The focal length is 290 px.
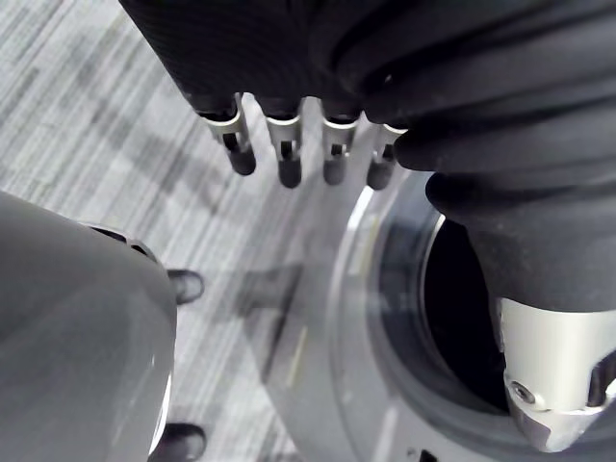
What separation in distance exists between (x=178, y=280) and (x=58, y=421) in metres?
0.461

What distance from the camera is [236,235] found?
1.996 feet

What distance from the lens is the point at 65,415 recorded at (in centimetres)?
11.4

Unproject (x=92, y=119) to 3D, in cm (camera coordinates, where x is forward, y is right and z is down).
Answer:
(54.8, -42.2, -22.7)

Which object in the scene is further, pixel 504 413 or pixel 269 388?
pixel 269 388

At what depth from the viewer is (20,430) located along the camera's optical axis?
0.096m

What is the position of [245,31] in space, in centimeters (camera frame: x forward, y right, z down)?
(6.6, -1.6, -4.7)

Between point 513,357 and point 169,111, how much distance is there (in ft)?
2.271

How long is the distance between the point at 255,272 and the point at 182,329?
0.172 m

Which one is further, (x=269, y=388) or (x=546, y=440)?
(x=269, y=388)

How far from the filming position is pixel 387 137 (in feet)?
0.369

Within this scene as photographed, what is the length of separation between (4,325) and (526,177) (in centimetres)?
16.3

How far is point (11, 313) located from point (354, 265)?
0.359 metres

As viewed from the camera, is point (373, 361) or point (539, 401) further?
point (373, 361)

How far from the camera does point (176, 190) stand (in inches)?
22.88

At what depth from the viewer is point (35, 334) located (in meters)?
0.111

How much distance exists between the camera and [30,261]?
118 mm

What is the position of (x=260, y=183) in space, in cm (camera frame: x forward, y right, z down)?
(64.0, -12.3, -12.5)

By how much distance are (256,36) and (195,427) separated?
2.150 feet

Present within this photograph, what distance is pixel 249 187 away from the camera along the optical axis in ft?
2.071

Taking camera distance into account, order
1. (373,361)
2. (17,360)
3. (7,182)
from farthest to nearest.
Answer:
1. (7,182)
2. (373,361)
3. (17,360)

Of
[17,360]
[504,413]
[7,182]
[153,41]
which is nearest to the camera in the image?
[153,41]

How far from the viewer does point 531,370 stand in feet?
0.250
